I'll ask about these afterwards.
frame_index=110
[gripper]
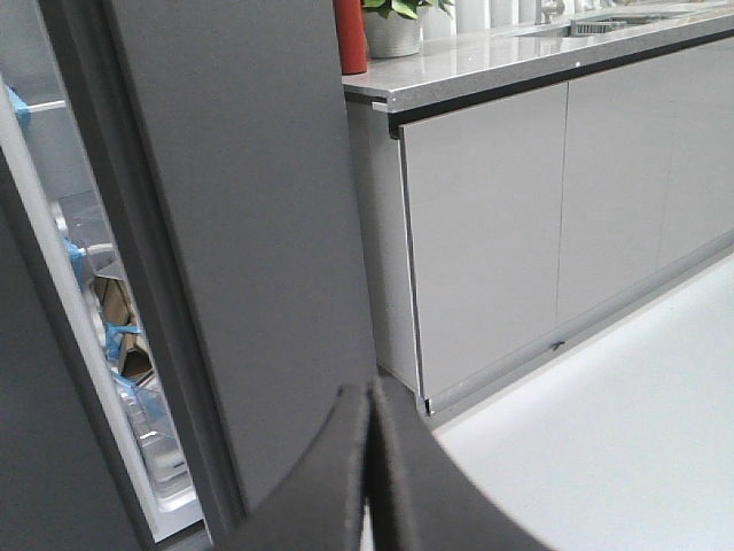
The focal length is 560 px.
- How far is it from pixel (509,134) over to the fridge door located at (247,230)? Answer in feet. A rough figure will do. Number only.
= 2
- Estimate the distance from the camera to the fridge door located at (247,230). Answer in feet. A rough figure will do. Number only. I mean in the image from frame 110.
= 3
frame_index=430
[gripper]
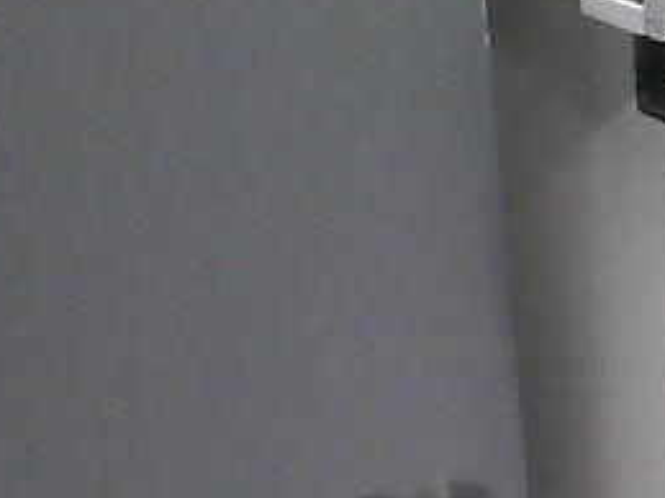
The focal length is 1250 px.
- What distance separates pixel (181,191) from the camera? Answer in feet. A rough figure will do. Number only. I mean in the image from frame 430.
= 2
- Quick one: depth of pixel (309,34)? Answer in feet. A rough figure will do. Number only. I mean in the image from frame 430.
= 2
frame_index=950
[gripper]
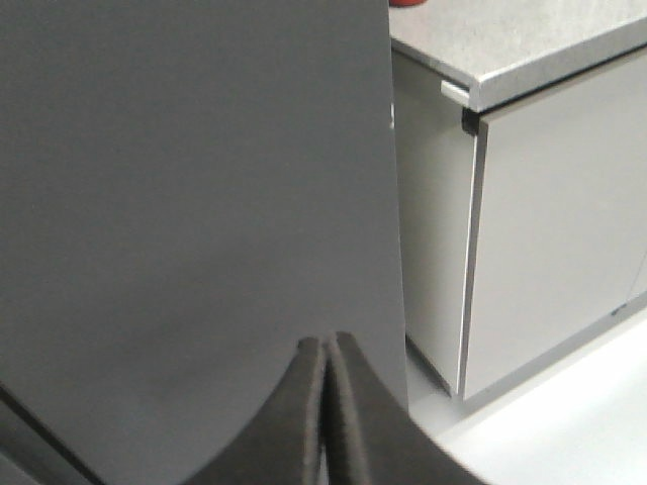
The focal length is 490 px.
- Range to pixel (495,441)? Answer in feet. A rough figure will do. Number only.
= 4
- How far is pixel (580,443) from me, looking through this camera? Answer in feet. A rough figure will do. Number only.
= 3
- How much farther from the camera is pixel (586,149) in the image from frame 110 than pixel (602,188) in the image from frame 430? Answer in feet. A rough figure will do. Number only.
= 2
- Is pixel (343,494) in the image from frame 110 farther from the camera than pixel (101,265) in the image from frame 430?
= No.
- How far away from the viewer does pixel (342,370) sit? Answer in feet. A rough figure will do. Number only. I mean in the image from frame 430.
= 2
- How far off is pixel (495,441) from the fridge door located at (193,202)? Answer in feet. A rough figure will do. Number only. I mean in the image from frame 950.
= 3
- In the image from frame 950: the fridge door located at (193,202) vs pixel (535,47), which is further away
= pixel (535,47)
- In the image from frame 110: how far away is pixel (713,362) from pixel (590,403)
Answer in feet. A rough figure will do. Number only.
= 1
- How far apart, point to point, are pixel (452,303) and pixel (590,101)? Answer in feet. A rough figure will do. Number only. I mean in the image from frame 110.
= 2
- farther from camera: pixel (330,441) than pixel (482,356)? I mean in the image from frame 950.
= No.
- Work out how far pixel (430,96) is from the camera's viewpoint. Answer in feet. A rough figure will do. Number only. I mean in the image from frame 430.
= 2
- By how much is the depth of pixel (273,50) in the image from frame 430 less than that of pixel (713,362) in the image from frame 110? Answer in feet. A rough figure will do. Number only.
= 3
